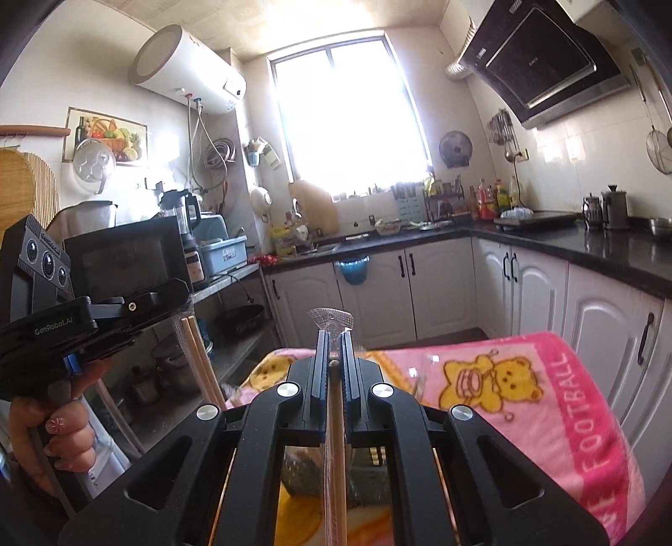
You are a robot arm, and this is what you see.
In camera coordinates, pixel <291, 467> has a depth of 24 cm.
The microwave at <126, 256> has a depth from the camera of 54 cm.
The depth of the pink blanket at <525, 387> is 35 cm.
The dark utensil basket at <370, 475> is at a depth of 21 cm.
